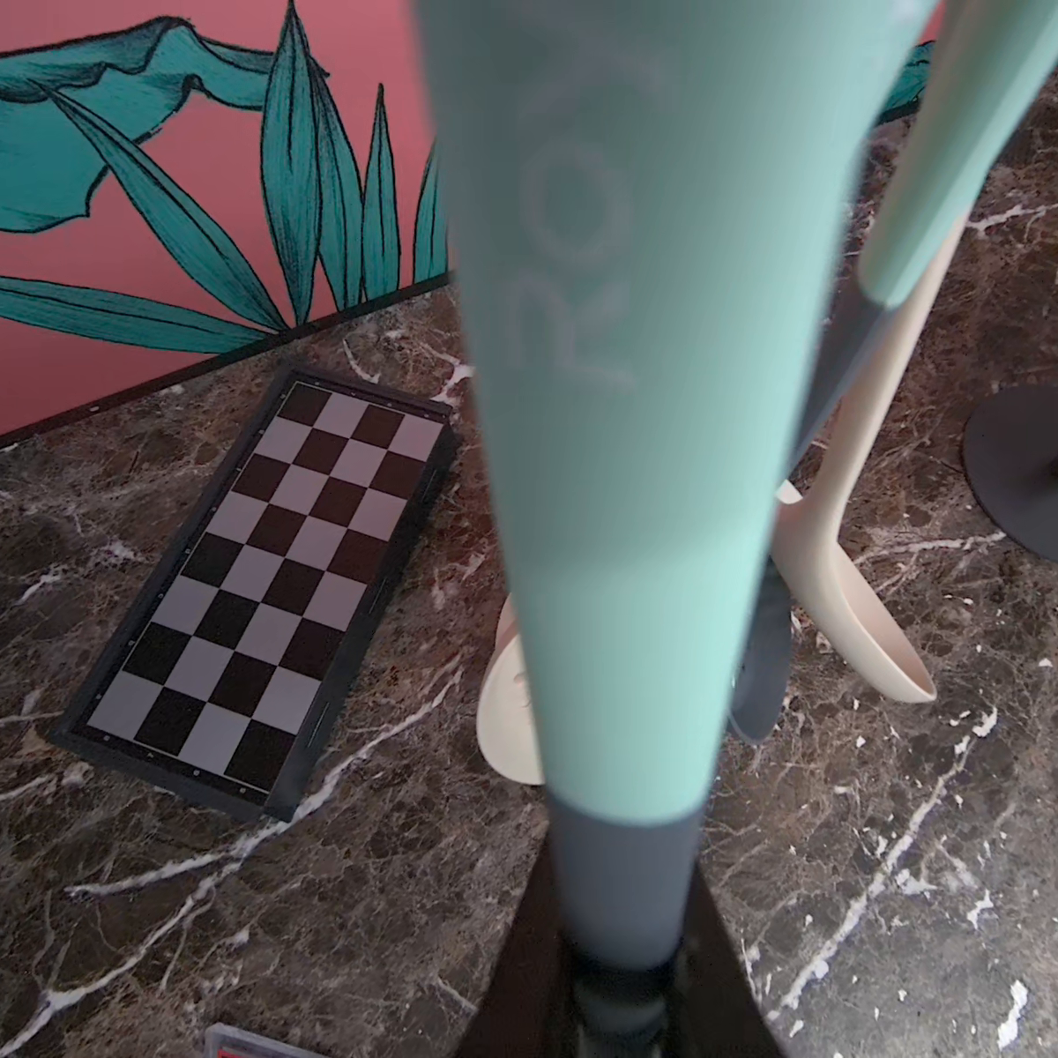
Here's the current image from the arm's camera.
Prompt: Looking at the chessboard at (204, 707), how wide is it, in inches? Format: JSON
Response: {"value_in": 5.2}

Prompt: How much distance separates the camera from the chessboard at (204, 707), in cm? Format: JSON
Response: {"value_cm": 32.0}

